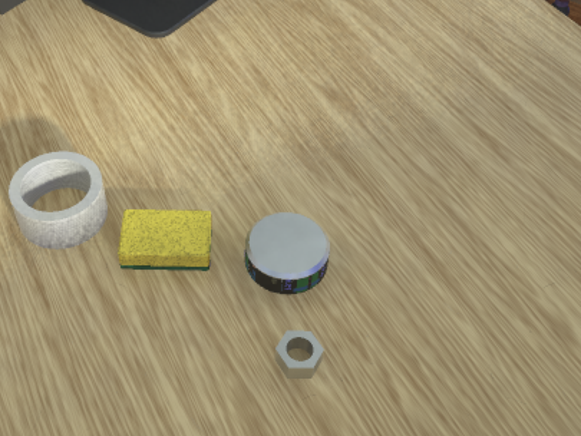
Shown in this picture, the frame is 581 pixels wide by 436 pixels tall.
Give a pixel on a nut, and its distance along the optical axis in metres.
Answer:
[296,366], 0.701 metres

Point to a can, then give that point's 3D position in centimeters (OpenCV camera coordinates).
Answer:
(287, 253), at (-0.4, 3.5, 76.3)

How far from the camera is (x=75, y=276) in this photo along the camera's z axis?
2.529 feet

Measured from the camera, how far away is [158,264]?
77.4cm

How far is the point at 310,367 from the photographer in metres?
0.701

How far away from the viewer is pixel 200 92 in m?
0.961

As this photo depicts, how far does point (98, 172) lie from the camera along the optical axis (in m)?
0.800

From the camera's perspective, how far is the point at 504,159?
2.989 ft

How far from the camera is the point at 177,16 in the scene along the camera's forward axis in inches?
41.14

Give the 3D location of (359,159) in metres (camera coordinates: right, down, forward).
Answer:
(0.079, -0.067, 0.899)

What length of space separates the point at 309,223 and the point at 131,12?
0.461 m

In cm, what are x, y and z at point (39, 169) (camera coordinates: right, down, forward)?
(-27.5, -5.2, 80.9)

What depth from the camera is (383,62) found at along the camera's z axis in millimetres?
1015

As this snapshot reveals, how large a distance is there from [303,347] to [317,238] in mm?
112
